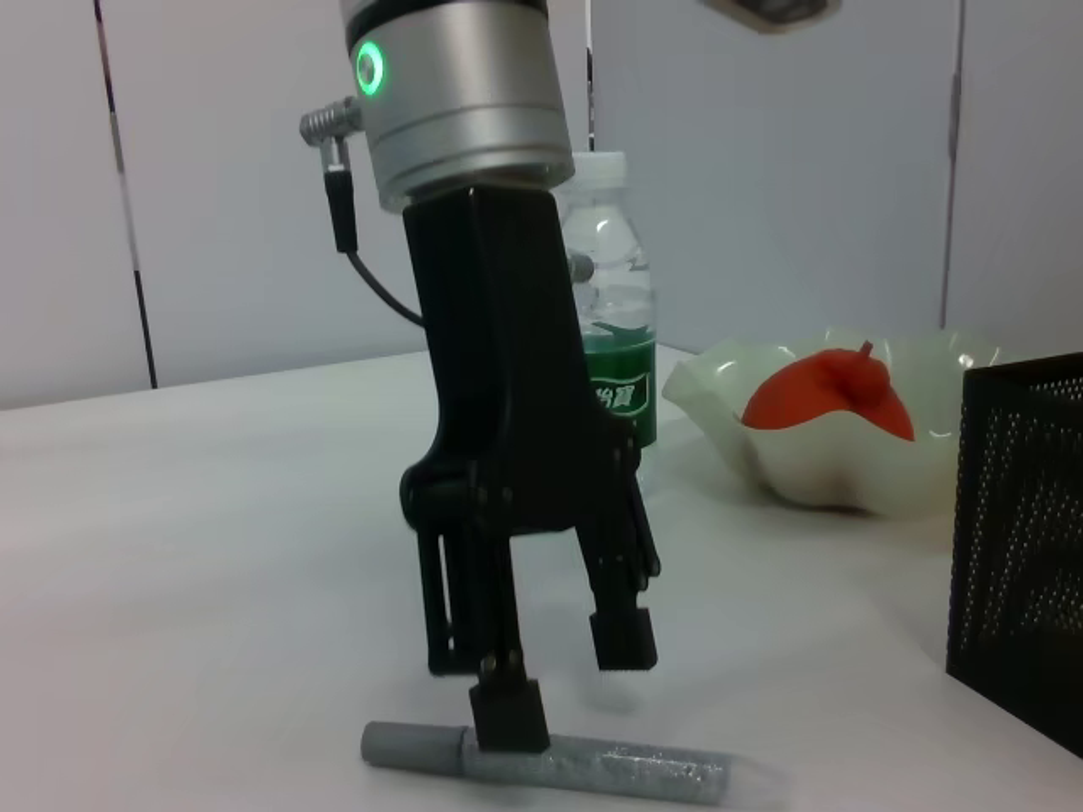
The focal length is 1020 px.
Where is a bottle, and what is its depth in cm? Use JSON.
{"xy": [615, 295], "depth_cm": 50.3}
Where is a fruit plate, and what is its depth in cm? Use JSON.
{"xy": [836, 460], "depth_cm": 46.9}
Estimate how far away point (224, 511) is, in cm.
54.3
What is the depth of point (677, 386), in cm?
54.2
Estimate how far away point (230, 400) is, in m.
0.770
